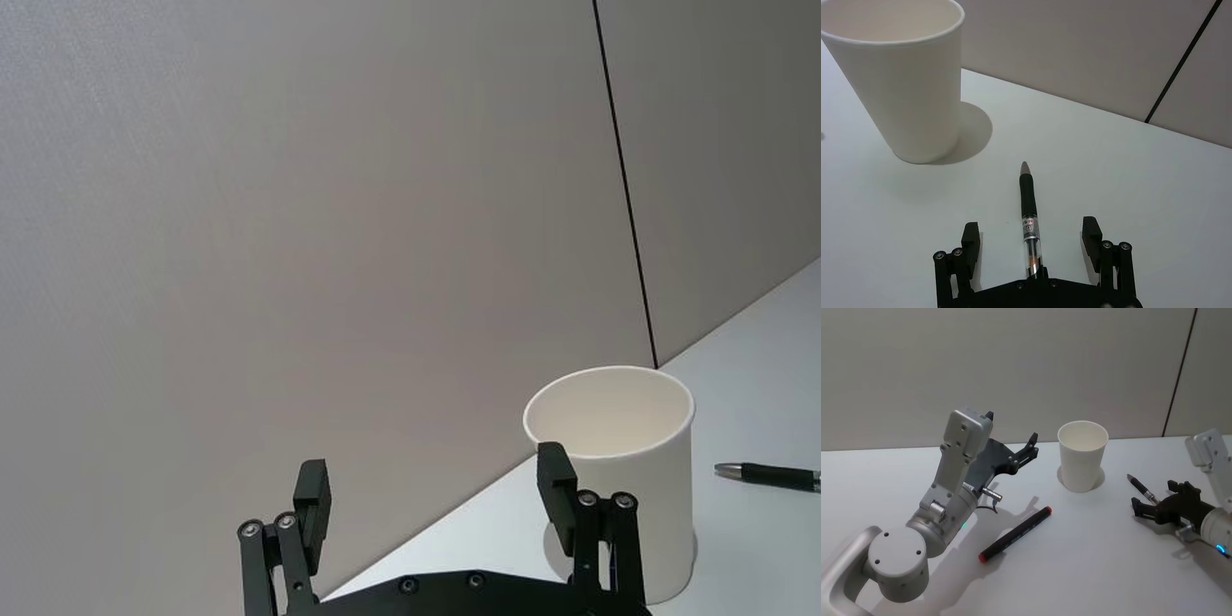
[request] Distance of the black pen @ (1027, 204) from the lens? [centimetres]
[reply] 19.9 cm.
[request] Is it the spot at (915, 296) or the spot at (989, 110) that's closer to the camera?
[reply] The spot at (915, 296).
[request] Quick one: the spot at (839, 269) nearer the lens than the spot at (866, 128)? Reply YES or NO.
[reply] YES.
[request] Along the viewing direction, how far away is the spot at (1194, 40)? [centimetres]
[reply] 22.3 cm.
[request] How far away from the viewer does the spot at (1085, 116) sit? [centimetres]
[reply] 29.3 cm.
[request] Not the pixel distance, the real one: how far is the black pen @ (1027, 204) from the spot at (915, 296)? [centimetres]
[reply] 9.9 cm.
